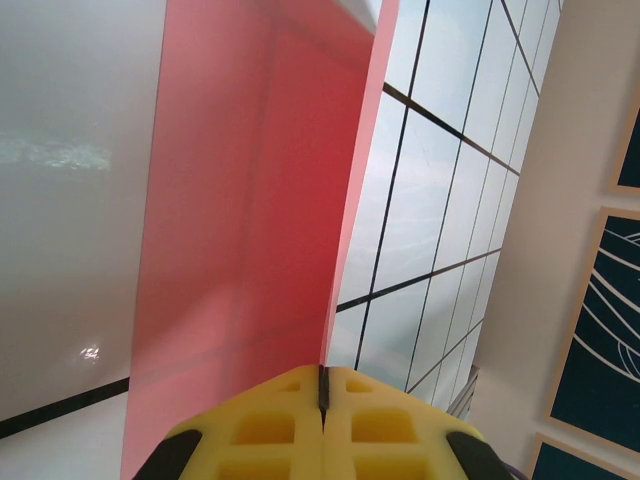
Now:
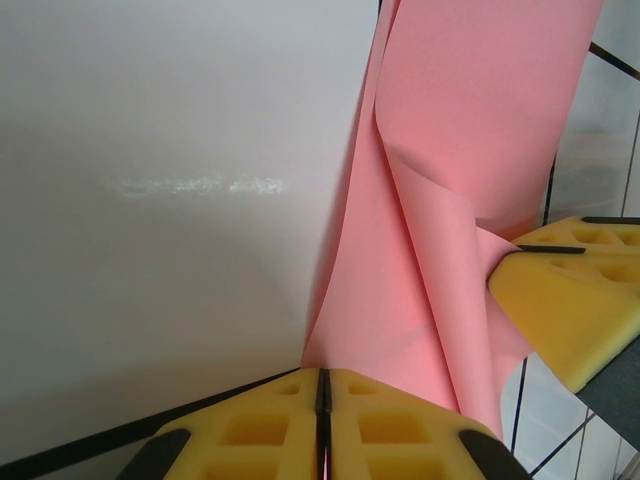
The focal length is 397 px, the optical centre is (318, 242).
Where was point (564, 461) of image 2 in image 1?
hidden
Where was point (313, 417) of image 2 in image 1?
on the gripper
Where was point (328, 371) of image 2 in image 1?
on the gripper
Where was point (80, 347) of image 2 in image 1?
out of view
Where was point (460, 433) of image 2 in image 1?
on the gripper
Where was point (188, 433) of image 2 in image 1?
on the gripper
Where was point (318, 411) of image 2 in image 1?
on the gripper
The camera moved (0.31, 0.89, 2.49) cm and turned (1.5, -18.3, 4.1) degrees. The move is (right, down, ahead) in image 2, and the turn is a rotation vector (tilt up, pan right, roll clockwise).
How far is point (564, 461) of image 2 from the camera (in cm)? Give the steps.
Same point in image 1: hidden, so can't triangulate
Depth ≈ 23.0 cm
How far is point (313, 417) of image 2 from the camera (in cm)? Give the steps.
Same point in image 1: it moves with the camera, so can't triangulate
Depth ≈ 6.8 cm
